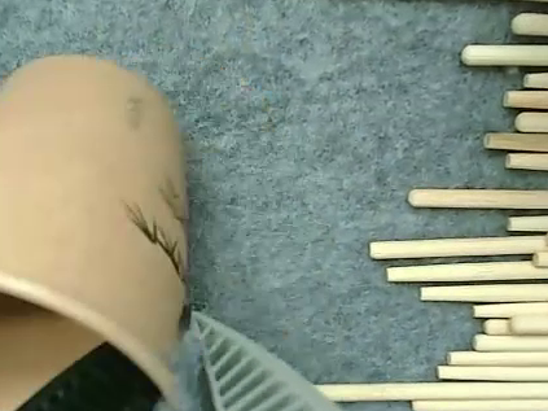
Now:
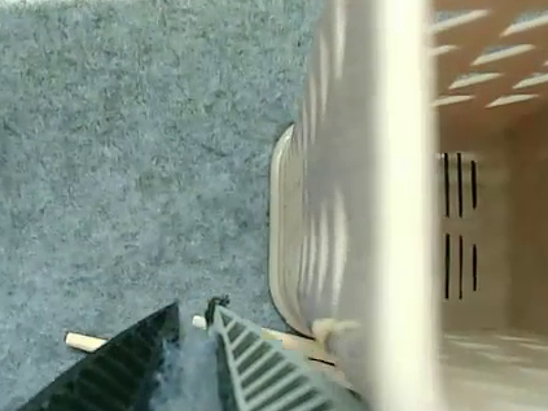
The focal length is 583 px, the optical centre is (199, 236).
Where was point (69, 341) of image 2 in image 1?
out of view
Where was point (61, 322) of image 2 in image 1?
out of view
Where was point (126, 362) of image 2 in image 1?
on the gripper
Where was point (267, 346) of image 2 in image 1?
on the gripper
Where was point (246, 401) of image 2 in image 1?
on the gripper
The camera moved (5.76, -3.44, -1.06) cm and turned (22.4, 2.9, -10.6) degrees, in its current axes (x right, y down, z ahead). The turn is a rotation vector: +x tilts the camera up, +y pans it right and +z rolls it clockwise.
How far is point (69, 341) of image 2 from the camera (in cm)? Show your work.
Same point in image 1: out of view, so can't triangulate
Depth by eye: about 18.7 cm
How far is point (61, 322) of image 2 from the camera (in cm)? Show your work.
Same point in image 1: out of view, so can't triangulate
Depth by eye: about 19.0 cm
